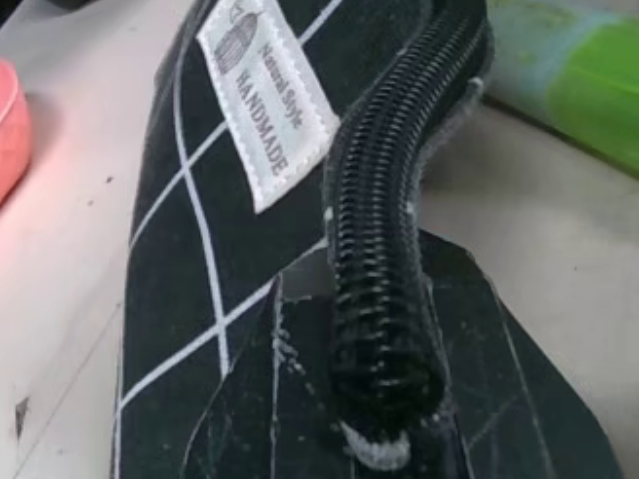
> Distance of the surface at (26, 433) from the lens? Answer in meters. Return JSON.
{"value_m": 0.221}
> Distance of the surface at (521, 133) from the lens? Answer in meters. Return JSON.
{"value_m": 0.162}
> Distance of the surface at (454, 415) from the lens? Answer in meters. Return JSON.
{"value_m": 0.063}
> Distance of the surface at (238, 415) from the lens? Answer in meters. Return JSON.
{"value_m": 0.065}
